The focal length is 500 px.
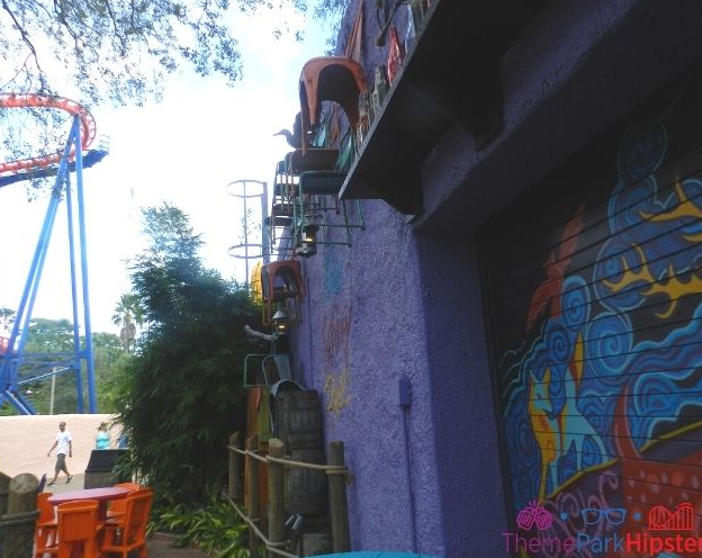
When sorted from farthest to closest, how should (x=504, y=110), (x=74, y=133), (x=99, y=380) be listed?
(x=99, y=380) → (x=74, y=133) → (x=504, y=110)

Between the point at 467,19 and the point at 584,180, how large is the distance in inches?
37.8

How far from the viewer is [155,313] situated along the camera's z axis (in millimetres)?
9204

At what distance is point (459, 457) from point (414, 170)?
1.75 metres

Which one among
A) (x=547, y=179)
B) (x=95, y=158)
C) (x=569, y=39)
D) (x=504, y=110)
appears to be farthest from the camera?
(x=95, y=158)

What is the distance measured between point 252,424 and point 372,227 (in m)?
4.93

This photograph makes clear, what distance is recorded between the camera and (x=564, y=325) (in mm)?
2560

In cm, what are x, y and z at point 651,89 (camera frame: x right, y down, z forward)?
(113, -71, 188)

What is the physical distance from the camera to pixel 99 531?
6.31m

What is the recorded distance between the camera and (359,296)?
14.4 feet

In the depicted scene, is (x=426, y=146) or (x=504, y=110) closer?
(x=504, y=110)

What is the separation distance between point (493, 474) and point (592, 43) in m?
2.36

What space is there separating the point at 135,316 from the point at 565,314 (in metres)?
8.81

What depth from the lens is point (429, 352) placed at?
300 centimetres

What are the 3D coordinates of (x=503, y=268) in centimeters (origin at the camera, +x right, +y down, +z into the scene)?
(95, -7, 311)

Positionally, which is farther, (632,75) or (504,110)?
(504,110)

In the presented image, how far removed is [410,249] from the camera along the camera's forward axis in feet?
10.6

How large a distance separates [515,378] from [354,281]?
1896 mm

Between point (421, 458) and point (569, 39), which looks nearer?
point (569, 39)

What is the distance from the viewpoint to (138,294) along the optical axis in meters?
9.27

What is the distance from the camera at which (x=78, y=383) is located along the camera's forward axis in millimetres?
21360

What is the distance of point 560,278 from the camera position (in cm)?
258

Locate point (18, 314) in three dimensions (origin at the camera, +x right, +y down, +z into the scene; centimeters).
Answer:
(-1307, 139, 1940)
